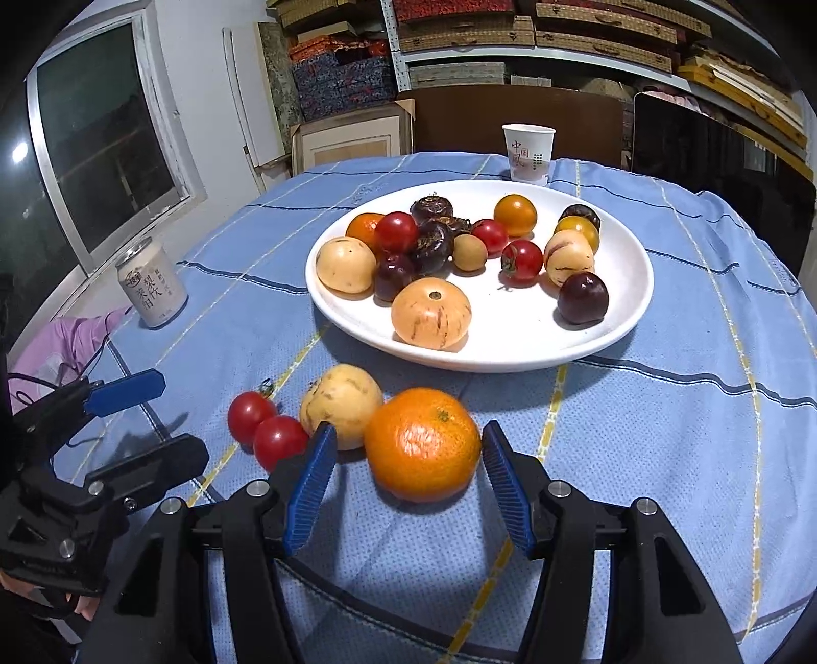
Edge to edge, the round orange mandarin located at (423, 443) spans 4 centimetres.
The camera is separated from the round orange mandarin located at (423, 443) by 11 centimetres.
